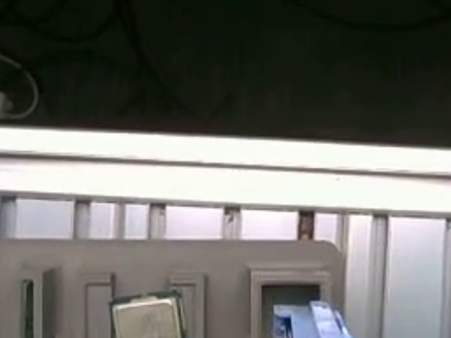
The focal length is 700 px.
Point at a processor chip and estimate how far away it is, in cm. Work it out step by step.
Pixel: (148, 324)
Endpoints: (112, 333), (182, 327)
Apparent span = √((182 - 112)² + (333 - 327)²) = 70 px
True span ≈ 3.5 cm
Distance = focal length · true span / apparent span = 700 · 3.5 / 70 = 35.0 cm
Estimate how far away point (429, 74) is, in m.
1.171
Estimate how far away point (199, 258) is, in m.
0.360
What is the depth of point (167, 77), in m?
1.161
